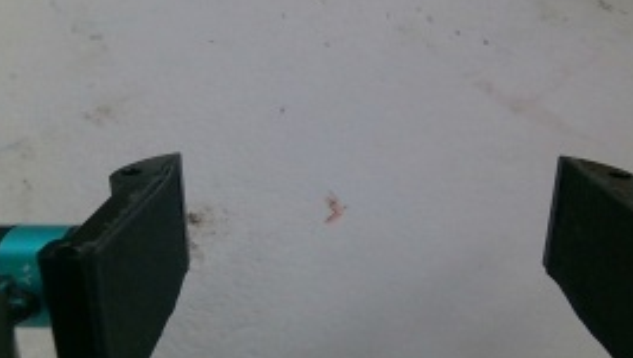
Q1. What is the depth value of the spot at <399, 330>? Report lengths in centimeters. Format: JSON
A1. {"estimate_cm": 15.7}

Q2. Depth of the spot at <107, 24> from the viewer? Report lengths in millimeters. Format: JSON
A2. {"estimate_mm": 255}

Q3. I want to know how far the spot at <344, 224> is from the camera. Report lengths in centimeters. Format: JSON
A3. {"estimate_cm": 18.1}

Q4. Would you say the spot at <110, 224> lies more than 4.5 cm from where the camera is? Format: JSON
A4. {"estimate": true}

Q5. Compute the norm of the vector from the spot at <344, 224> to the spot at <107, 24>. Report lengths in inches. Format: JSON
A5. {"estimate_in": 6.5}

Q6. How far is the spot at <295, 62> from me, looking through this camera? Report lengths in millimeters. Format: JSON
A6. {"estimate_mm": 235}

